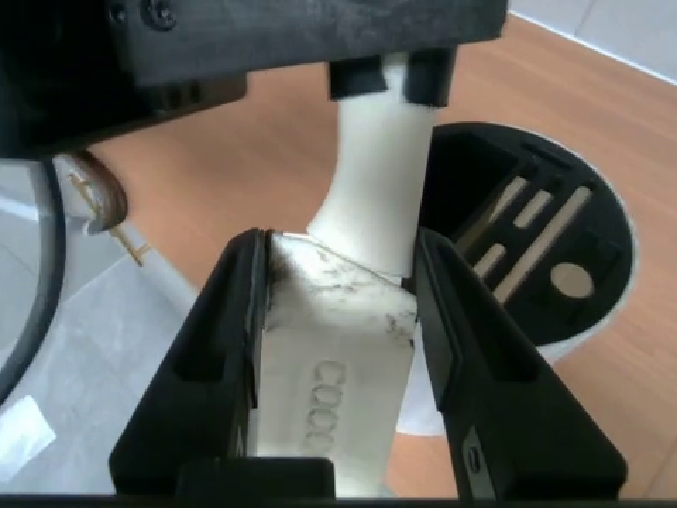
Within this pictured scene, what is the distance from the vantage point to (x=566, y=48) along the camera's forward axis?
0.675 meters

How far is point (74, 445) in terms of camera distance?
1.160 metres

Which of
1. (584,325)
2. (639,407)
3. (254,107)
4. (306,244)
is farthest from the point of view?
(254,107)

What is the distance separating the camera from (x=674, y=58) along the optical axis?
58.8cm

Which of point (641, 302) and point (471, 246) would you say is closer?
point (471, 246)

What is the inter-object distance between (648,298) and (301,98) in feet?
1.529

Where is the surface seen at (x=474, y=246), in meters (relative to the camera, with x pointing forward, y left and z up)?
(0.253, -0.072, 0.004)

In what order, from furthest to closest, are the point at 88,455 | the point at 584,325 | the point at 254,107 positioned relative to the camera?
the point at 88,455
the point at 254,107
the point at 584,325

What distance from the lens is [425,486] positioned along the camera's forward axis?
0.373 metres

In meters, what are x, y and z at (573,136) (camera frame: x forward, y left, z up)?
(0.595, -0.291, 0.147)

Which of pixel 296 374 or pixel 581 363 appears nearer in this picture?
pixel 296 374

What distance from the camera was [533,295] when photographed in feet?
0.778

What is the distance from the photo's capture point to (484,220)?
26.1cm

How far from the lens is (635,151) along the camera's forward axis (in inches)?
22.77

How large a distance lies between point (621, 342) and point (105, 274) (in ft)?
4.529

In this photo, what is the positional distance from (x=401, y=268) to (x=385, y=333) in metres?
0.018

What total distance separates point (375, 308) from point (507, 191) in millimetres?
178

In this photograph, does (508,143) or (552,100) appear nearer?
(508,143)

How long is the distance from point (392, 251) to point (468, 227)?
0.147m

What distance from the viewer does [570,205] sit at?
0.261 meters

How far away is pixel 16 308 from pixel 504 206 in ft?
4.616

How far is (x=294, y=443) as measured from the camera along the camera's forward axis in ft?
0.443

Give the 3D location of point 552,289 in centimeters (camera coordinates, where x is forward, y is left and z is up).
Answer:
(23.8, -10.6, -1.8)
